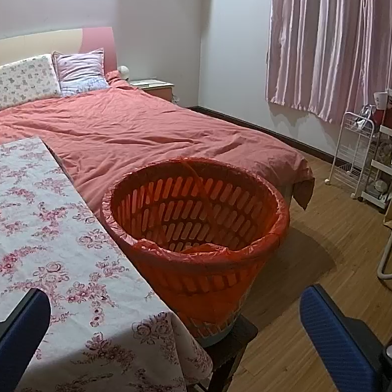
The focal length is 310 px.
How far does the orange-red plastic trash basket @ (195, 227) lie from the point of view of this shot (mm)? No need to be exact.
623
Depth of the point at (1, 134) from the viewer (mm)? No need to be exact.
1433
Compute the depth of the point at (71, 257) in camera coordinates. Measure in mm. No need to be exact.
317
What distance is the point at (273, 260) from the camera at (mm)? No need to be exact.
1425
Camera distance of the point at (269, 269) (mm)? No need to be exact.
1372
Quick one: the point at (302, 379) nearer the lens than the point at (303, 336)?
yep
